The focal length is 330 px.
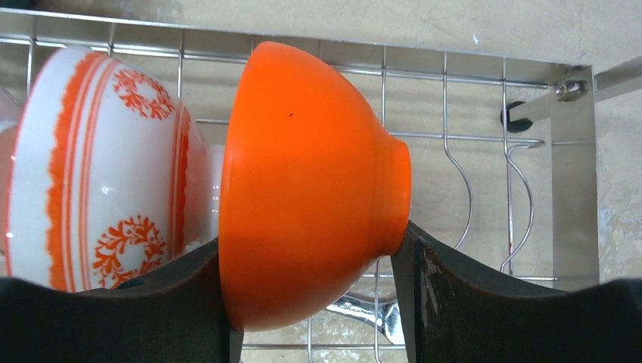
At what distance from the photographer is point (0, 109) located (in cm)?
12.8

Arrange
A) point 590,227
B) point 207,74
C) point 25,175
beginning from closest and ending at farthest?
point 25,175
point 590,227
point 207,74

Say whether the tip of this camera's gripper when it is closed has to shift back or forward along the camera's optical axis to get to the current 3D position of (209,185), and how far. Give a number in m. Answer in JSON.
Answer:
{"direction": "back", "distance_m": 0.021}

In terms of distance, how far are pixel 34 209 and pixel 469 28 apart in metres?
0.280

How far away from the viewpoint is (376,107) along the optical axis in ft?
0.791

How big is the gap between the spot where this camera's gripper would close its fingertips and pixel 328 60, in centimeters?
9.6

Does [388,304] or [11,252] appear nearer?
[11,252]

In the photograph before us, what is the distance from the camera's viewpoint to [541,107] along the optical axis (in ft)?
0.684

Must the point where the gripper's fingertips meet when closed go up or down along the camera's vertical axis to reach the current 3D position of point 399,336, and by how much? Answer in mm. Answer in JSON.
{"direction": "down", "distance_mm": 91}

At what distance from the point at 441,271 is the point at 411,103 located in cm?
18.1

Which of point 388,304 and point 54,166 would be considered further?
point 388,304

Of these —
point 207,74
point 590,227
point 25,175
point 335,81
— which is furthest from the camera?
point 207,74

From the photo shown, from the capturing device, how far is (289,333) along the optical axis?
0.227 m

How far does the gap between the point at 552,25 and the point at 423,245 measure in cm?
26.0

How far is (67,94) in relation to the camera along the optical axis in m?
0.095

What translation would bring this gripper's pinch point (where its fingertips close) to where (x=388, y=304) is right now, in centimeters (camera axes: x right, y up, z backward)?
(4.5, -6.8, -8.3)

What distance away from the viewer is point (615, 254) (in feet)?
0.839

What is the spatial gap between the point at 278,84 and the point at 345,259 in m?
0.058

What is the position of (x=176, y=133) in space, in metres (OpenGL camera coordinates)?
(-0.054, 0.019, -0.118)

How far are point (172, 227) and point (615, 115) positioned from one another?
0.329 m

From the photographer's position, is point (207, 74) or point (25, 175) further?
point (207, 74)

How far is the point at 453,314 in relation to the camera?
79mm

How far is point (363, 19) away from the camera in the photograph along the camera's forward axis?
0.242m

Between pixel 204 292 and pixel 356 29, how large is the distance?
218 millimetres

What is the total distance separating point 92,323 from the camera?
0.162 feet

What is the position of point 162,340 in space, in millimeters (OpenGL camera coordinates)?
(-33, -31, -66)

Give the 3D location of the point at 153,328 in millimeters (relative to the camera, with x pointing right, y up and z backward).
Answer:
(-33, -27, -62)
